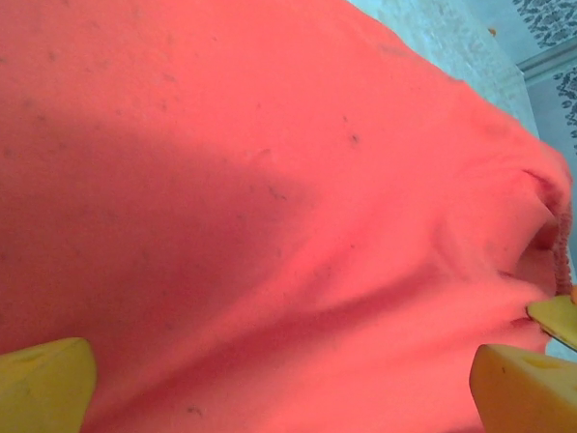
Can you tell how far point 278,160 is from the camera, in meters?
0.169 meters
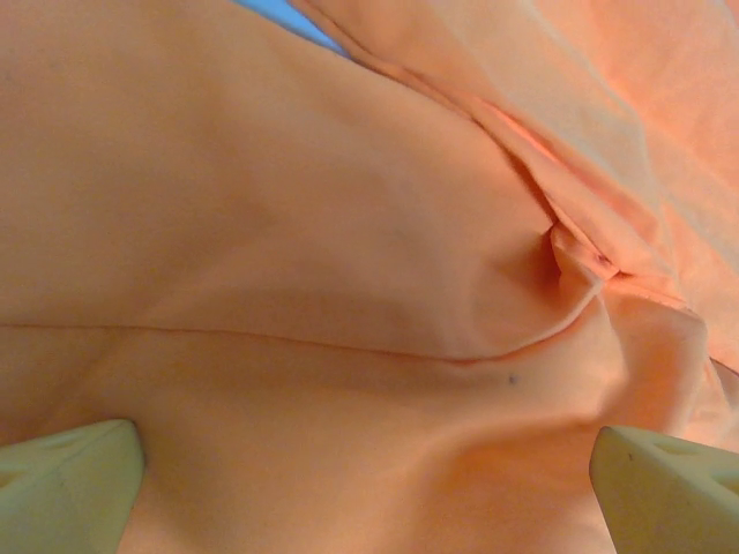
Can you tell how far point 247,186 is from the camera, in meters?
0.113 meters
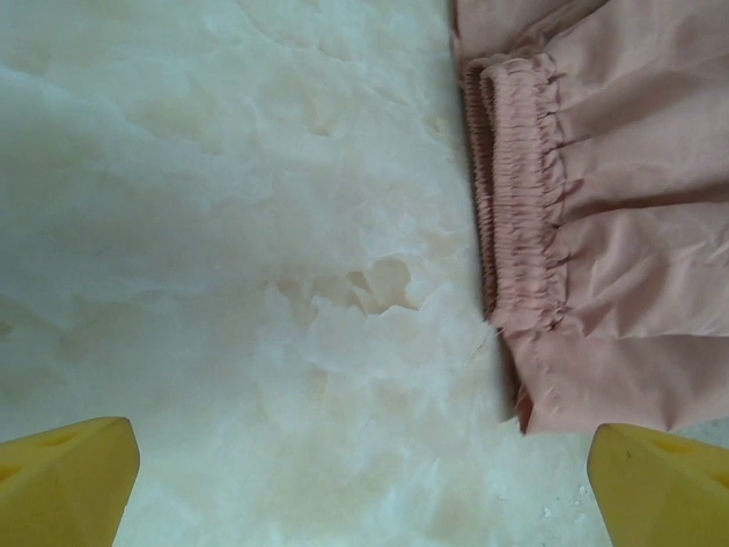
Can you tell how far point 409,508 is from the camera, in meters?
0.200 meters
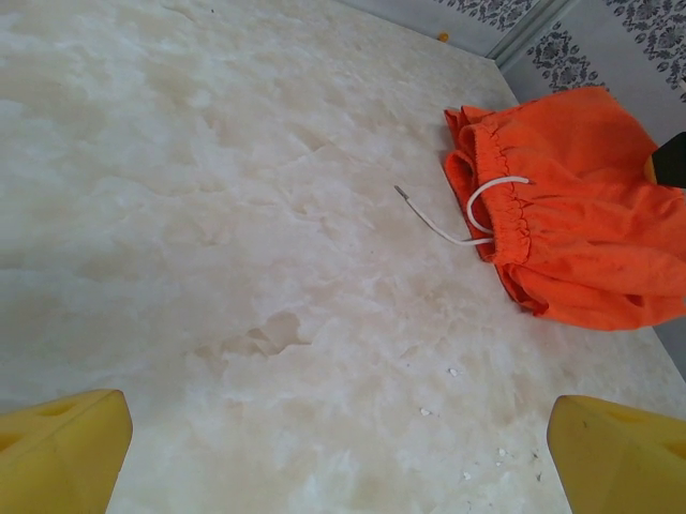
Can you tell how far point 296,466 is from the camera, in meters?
0.248 meters
